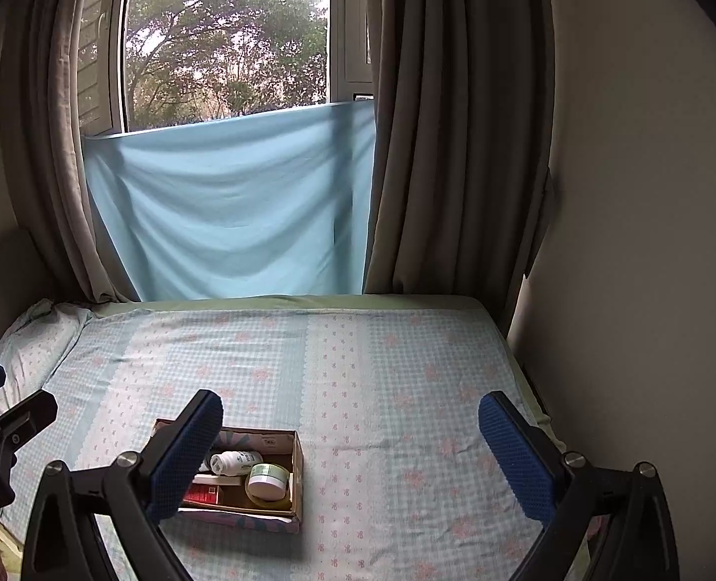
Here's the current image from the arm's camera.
Is the distance from the camera to the surface at [498, 422] smaller than the distance from the camera to the surface at [600, 324]?
Answer:
yes
Is it the case that the surface at [221, 372] is closer to the camera than the surface at [525, 286]?
Answer:
yes
How far into the scene is the surface at [435, 526], counting from the camera? Roughly is fine.
Answer:
431 mm
In terms of distance to the camera, which is greater: the surface at [379, 269] or the surface at [472, 537]?
Answer:
the surface at [379, 269]
Find the real distance, not the image one, between the surface at [498, 422] and the surface at [525, 286]. Roughly is fine.
Answer:
1044 mm
